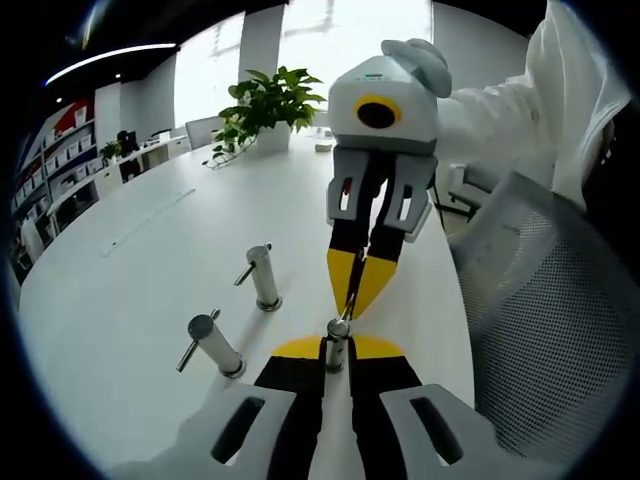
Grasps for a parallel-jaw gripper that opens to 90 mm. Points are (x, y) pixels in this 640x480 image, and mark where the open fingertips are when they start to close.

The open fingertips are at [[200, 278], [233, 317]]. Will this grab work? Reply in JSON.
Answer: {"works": false, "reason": "slips"}

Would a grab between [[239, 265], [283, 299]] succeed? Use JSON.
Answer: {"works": true}

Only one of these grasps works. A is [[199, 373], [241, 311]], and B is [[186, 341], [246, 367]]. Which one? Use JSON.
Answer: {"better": "B", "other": "finger_hits_object"}

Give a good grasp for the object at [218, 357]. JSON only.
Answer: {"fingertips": [[189, 342], [245, 362]]}

